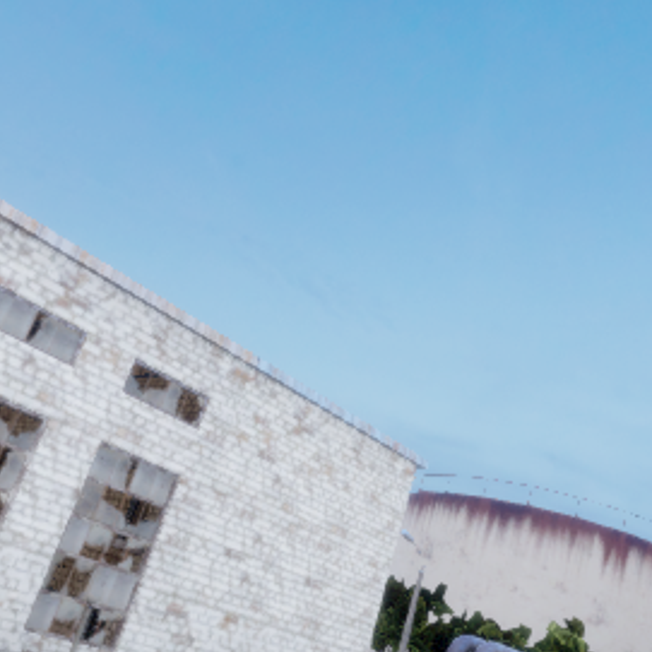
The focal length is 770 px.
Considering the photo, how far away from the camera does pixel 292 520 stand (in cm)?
2599

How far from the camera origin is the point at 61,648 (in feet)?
66.0

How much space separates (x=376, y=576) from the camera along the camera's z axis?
1132 inches

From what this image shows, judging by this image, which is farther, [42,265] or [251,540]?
[251,540]

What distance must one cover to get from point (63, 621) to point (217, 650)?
544 centimetres

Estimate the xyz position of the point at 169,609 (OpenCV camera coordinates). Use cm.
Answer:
(-460, 839, 2245)

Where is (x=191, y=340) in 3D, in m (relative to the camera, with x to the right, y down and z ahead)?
(-4.13, 0.51, 23.56)

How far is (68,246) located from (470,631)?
124ft

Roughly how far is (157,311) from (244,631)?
34.5ft

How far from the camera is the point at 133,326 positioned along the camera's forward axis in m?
22.2

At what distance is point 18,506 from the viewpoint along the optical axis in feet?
64.2

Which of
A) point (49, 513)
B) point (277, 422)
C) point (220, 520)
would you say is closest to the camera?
point (49, 513)

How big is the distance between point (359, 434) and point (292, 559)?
17.3 ft

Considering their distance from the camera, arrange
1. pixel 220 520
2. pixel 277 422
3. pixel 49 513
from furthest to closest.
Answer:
pixel 277 422 > pixel 220 520 > pixel 49 513

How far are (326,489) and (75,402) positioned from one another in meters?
10.0

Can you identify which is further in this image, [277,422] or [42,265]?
[277,422]

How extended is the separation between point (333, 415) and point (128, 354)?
8.37 meters

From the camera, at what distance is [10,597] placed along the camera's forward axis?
19.3 metres

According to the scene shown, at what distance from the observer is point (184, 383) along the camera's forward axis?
23.3 m

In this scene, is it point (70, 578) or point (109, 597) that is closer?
point (109, 597)

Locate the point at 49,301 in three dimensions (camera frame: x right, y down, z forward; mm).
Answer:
(-7352, -581, 20485)

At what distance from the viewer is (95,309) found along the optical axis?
70.2 ft

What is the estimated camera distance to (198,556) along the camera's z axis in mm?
23271
